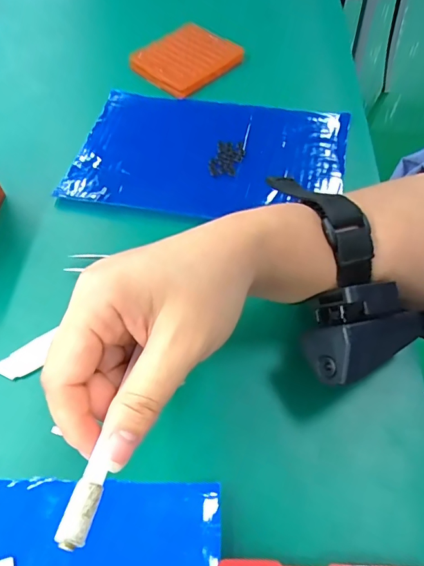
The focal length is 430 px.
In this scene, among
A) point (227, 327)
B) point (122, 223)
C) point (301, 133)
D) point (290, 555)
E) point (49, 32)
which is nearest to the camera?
point (227, 327)

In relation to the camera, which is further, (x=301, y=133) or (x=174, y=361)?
(x=301, y=133)

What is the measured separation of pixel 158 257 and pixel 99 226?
158mm

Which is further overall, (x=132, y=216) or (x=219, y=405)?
(x=132, y=216)

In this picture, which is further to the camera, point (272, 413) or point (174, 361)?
point (272, 413)

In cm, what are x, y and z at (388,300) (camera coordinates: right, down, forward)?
(9.3, 0.9, 22.6)

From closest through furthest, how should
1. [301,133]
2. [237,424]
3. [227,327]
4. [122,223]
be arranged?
1. [227,327]
2. [237,424]
3. [122,223]
4. [301,133]

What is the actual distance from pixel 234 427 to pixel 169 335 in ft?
0.33

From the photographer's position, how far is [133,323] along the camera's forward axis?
0.17 meters

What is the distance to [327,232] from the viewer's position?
221 millimetres

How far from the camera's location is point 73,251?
0.31m

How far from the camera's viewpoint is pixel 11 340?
10.87 inches

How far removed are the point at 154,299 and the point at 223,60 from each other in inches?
13.50

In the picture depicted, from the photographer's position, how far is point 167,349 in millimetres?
170

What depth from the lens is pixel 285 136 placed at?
1.227 feet

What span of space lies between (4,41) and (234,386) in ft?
1.52

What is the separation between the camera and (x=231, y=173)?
0.35m

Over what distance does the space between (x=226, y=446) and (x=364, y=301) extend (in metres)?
0.11

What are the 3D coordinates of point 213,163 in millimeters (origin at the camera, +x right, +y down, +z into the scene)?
(1, -100, 357)

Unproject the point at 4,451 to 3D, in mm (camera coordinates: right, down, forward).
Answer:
(-114, 93, 236)

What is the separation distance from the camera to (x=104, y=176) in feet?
1.15

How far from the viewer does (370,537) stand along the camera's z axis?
214 millimetres

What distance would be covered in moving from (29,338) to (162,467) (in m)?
0.12
